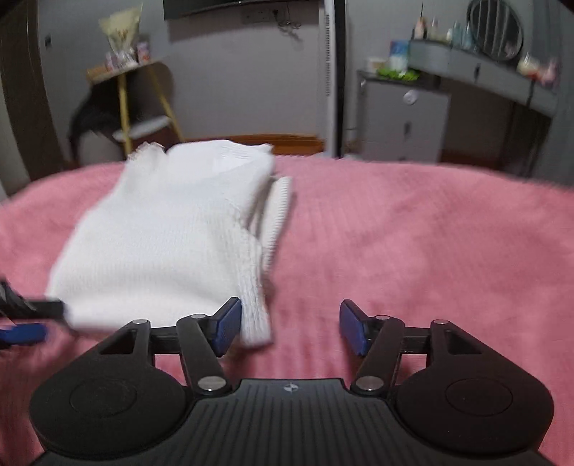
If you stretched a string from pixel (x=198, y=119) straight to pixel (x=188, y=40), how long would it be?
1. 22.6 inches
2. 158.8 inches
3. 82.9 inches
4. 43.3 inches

1

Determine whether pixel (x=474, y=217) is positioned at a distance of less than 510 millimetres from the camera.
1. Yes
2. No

1

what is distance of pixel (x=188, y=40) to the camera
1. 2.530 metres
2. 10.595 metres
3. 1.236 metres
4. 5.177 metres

3

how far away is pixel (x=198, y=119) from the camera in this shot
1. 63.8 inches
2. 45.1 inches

1

